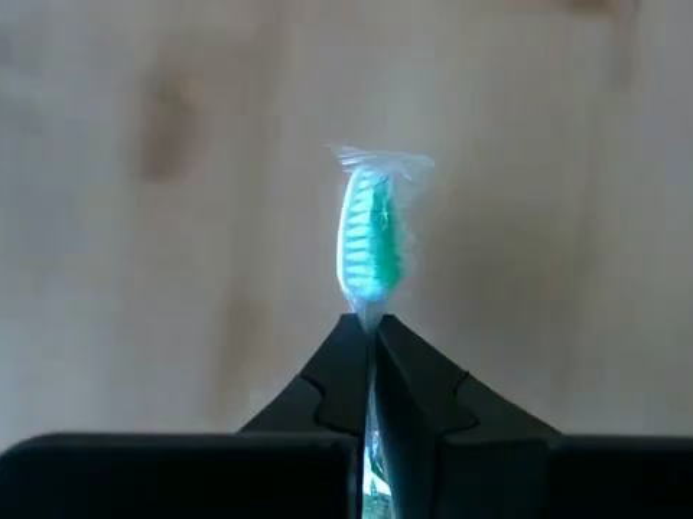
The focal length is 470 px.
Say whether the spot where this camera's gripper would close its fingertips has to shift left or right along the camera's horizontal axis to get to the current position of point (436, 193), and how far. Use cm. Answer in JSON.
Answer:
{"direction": "right", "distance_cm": 1.9}

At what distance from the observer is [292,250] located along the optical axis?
0.129m

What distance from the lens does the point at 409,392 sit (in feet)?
0.233

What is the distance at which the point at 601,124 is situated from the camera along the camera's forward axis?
0.117 metres

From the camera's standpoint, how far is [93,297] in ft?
0.453

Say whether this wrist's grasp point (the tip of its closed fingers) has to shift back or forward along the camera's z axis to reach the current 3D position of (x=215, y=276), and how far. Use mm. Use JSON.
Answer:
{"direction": "forward", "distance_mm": 22}

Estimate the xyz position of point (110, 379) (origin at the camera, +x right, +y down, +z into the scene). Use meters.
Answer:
(-0.071, 0.036, 0.137)

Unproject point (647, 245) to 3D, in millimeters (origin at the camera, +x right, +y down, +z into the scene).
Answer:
(73, -3, 116)

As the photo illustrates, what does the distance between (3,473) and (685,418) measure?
136 millimetres

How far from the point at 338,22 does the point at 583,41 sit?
6.2 cm

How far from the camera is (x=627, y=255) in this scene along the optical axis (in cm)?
11.7

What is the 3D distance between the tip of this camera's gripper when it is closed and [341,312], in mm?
19

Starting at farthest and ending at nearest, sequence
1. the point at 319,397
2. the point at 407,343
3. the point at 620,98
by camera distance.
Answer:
the point at 620,98 > the point at 407,343 > the point at 319,397

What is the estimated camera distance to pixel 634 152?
0.116m

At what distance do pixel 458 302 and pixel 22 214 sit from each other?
0.135m

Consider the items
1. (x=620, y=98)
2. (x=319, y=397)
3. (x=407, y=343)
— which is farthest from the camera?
(x=620, y=98)

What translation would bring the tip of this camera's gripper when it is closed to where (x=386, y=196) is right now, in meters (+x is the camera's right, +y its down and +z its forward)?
(0.006, -0.036, 0.009)

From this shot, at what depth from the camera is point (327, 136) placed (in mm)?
127

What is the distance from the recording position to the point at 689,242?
0.377 ft

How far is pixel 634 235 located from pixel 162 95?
13.2 centimetres

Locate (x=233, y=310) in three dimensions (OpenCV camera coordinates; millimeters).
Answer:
(-32, 15, 131)

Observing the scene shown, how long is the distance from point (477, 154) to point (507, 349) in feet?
0.165

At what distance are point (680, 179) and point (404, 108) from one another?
68 mm

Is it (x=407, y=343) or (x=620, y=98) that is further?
(x=620, y=98)

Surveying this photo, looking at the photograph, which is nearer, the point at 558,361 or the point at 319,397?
the point at 319,397

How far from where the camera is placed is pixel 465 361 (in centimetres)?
12.2
